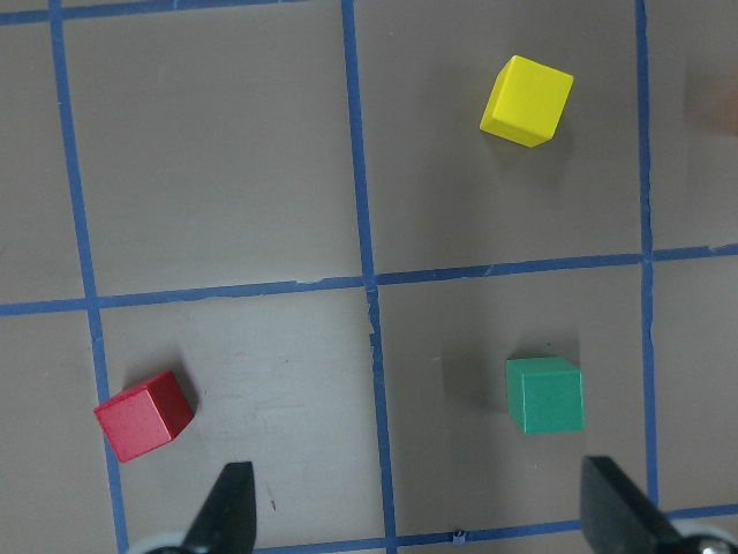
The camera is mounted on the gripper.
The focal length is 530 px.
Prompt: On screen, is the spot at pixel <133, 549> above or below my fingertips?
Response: Below

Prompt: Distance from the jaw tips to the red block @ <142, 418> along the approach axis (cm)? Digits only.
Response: 25.0

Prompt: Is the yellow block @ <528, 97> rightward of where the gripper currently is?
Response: Yes

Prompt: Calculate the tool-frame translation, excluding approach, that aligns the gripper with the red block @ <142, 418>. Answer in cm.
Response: left: 19.5; down: 8.1

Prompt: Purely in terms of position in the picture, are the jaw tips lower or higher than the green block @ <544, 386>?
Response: Lower

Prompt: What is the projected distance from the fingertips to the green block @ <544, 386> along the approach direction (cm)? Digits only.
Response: 25.8

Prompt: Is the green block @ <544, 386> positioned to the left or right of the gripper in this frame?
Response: right

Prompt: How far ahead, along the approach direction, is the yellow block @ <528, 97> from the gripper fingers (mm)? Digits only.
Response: 262

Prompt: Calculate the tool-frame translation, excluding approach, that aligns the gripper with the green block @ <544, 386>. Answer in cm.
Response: right: 12.2; down: 5.6

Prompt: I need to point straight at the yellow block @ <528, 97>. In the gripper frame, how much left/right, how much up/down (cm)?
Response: right: 10.3; up: 16.5

